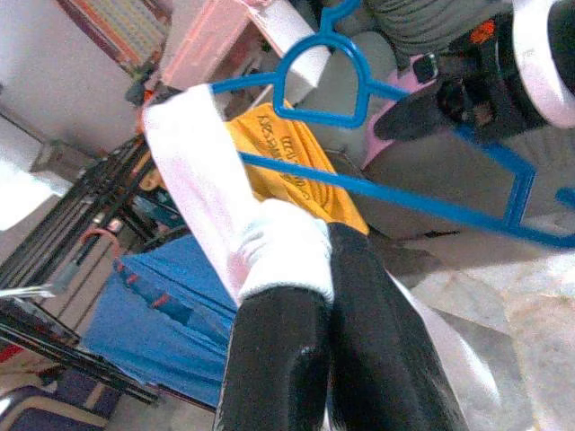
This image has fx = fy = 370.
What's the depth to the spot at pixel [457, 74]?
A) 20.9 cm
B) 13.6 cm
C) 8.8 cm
A) 20.9 cm
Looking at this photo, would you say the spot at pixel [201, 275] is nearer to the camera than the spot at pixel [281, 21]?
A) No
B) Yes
B) Yes
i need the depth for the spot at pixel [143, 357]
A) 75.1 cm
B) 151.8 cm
A) 75.1 cm
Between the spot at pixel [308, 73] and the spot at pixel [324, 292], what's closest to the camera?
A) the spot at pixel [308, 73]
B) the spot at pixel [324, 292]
B) the spot at pixel [324, 292]
